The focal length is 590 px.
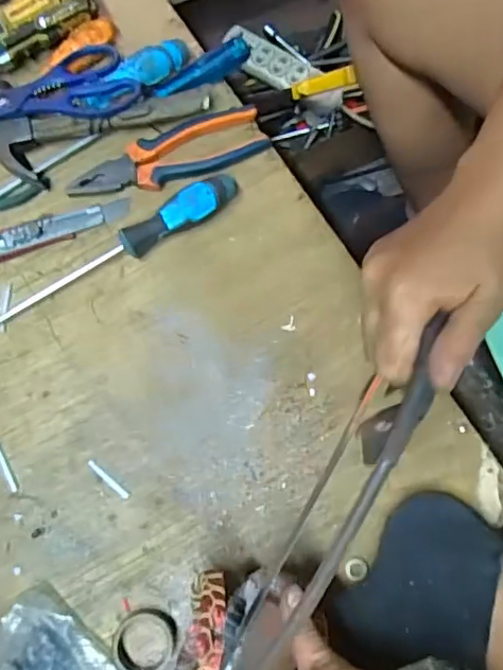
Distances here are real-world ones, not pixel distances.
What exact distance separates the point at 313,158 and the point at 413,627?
611 mm

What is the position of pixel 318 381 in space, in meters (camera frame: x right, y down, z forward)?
(0.057, 0.038, 0.517)

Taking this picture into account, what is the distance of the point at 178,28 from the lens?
0.587 meters

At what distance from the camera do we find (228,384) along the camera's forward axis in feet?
1.687

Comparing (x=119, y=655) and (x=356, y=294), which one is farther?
(x=356, y=294)

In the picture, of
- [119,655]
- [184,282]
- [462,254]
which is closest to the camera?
[462,254]

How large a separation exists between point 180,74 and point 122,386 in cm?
29.6

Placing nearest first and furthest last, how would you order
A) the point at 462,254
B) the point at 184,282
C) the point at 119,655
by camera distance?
the point at 462,254
the point at 119,655
the point at 184,282

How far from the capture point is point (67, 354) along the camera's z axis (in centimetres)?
51.5

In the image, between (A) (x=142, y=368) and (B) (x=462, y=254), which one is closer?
(B) (x=462, y=254)

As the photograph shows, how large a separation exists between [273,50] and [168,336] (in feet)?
1.526

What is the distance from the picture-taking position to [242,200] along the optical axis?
1.789ft

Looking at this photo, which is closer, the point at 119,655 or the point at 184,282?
the point at 119,655

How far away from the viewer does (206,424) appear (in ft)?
1.665

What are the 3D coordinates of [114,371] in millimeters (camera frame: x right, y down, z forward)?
(-120, 30, 514)

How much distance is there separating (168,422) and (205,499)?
7.1cm

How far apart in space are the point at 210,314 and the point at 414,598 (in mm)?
272

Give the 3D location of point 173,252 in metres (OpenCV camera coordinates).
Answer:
(-0.071, -0.076, 0.532)

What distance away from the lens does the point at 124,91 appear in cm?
54.1

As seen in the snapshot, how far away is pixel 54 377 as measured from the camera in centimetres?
51.0

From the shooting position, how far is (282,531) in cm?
49.0

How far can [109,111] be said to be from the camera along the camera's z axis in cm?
52.6

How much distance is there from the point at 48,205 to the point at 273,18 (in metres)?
0.485
